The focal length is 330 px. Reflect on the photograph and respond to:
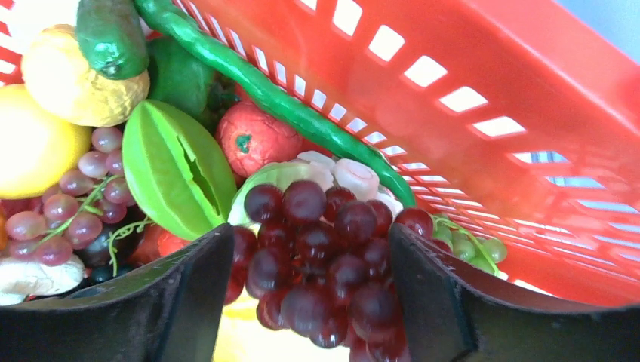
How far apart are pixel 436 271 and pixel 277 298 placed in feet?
0.252

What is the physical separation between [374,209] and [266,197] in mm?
51

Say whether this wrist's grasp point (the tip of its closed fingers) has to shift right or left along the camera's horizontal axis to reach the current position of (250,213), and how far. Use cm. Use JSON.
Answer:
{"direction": "left", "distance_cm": 2.9}

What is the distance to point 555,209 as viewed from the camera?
5.60 inches

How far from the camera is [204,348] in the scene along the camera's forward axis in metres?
0.109

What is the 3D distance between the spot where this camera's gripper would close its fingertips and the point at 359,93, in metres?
0.069

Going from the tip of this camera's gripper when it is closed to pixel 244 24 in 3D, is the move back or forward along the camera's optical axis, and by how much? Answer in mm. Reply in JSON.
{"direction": "forward", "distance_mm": 20}

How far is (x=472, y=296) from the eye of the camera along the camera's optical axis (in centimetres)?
7.1

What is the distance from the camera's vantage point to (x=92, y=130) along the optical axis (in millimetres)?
232

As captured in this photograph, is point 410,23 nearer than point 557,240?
Yes

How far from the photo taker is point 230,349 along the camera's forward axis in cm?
21.9

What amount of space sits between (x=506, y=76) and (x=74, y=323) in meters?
0.106

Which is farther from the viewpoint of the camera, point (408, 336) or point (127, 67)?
point (127, 67)

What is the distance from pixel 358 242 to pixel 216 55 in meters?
0.147

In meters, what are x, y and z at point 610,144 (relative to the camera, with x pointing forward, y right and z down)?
(0.084, 0.076, -0.010)

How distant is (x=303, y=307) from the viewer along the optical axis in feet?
0.419

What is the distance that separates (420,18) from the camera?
0.280 feet

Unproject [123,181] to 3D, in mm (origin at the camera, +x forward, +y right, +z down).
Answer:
(232, -141, -1)

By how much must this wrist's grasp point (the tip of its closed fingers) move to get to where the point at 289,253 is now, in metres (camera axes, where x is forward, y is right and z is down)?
(0.001, -0.010, 0.012)

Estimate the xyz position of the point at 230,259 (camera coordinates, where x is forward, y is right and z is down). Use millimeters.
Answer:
(139, -38, 33)

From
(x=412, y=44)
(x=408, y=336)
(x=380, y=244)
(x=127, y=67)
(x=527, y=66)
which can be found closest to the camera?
(x=527, y=66)

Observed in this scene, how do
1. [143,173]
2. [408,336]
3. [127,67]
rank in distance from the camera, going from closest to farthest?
[408,336] < [127,67] < [143,173]

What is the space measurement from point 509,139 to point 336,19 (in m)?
0.073

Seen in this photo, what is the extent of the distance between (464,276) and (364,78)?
0.091 meters

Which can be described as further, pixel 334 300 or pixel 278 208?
pixel 278 208

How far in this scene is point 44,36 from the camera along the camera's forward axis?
0.179 m

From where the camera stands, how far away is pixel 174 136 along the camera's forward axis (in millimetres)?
201
